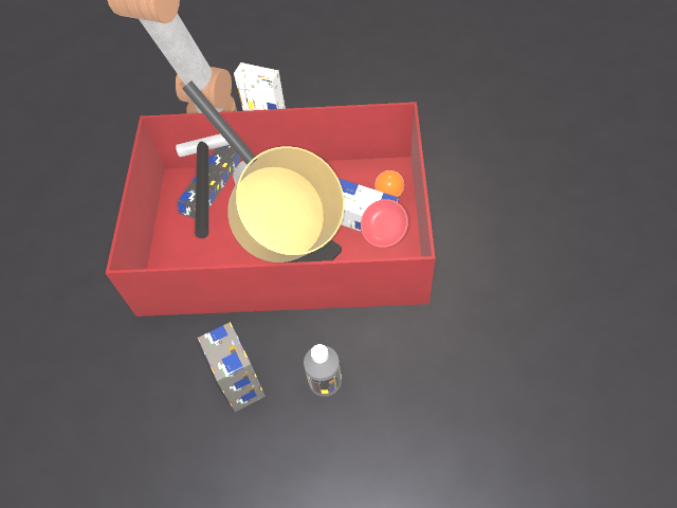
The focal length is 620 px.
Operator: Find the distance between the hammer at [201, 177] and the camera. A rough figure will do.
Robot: 124 cm
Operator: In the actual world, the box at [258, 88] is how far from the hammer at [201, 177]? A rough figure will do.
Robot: 30 cm
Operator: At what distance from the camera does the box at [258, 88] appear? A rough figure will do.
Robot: 141 cm
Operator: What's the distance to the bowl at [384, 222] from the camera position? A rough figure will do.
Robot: 122 cm
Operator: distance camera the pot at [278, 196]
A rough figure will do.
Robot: 122 cm
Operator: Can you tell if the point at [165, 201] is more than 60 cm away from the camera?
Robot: yes
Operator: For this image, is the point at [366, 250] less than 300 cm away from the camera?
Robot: yes
